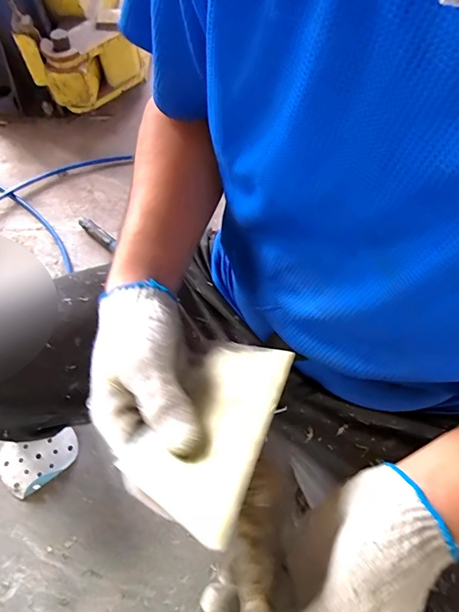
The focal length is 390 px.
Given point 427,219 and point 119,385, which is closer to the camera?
point 427,219

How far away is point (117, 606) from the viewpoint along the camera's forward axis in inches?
25.64

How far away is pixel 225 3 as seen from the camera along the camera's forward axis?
0.192 m

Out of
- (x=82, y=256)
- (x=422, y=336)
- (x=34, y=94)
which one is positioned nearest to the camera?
(x=422, y=336)

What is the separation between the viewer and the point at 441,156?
0.566ft

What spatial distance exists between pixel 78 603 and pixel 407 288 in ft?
2.466

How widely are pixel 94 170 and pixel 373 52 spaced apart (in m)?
0.949

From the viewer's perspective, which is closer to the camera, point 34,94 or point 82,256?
point 82,256

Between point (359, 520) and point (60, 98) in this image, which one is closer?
point (359, 520)

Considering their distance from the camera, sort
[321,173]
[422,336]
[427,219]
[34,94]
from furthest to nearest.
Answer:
[34,94], [422,336], [321,173], [427,219]

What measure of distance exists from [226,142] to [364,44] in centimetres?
12.0

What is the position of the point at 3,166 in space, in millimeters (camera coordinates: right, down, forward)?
(-589, -363, 1012)

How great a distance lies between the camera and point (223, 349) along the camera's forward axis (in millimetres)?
303

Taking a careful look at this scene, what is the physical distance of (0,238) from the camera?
36.51 inches

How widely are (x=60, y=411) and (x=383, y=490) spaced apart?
32.7cm

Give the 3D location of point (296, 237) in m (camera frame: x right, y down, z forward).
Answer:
(0.048, -0.048, 0.275)

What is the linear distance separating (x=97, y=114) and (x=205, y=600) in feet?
3.642

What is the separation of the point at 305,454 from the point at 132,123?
955 mm

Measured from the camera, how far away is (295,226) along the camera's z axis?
0.267m

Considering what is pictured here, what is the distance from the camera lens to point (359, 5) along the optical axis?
159 millimetres

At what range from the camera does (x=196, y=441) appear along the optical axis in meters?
0.224

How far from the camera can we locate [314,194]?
0.765ft

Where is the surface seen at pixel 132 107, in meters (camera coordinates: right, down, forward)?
(-0.260, -0.534, 1.046)
